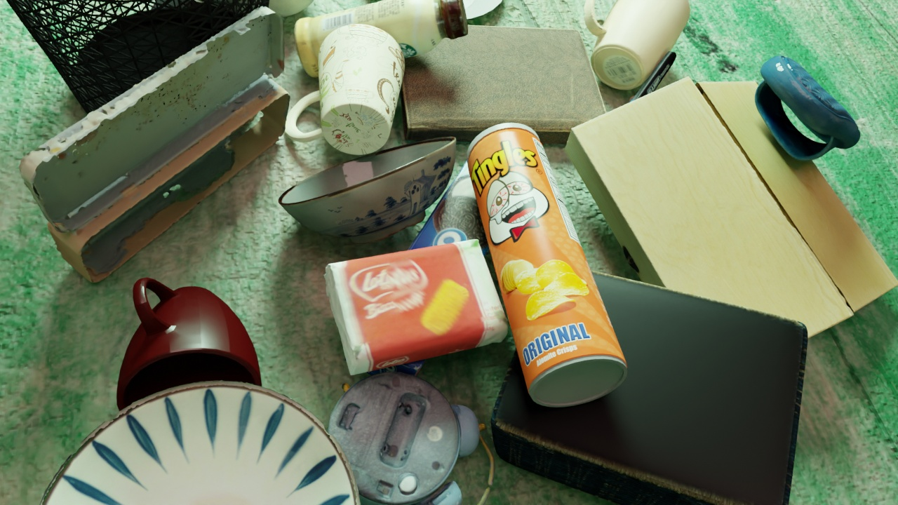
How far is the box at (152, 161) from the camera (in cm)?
48.7
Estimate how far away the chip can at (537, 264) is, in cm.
45.7
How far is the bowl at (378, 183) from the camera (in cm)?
52.7
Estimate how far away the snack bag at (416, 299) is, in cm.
45.0
